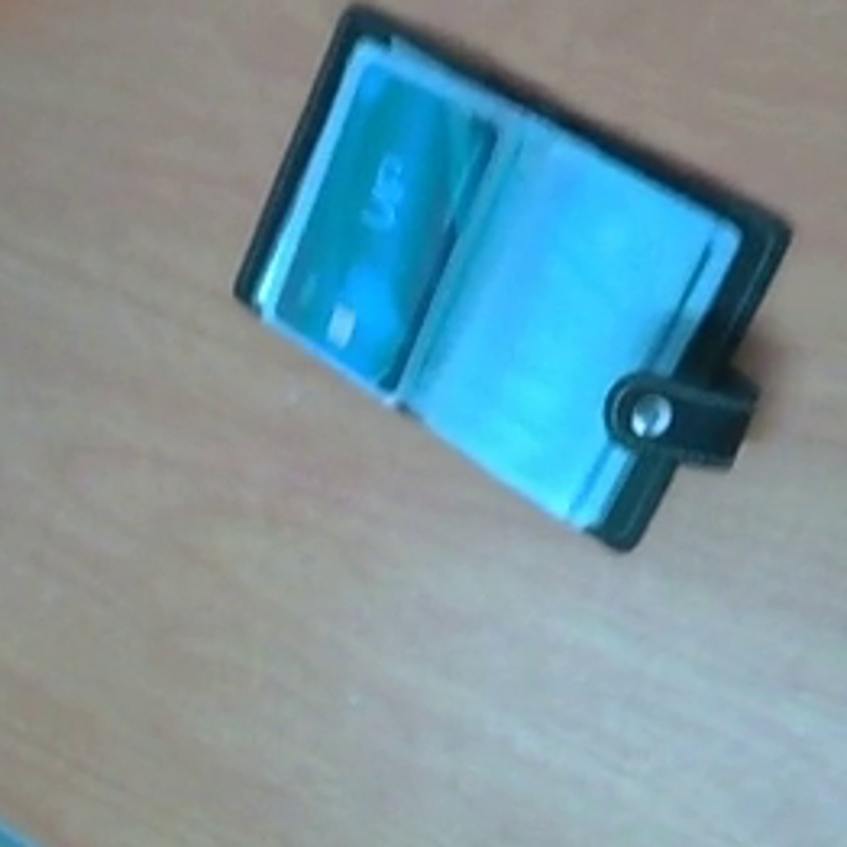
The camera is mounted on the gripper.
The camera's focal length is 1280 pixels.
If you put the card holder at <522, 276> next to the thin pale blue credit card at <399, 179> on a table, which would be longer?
the card holder
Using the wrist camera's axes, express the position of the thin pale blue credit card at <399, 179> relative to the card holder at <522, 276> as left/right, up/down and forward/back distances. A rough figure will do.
left 4 cm, then up 3 cm, then forward 2 cm
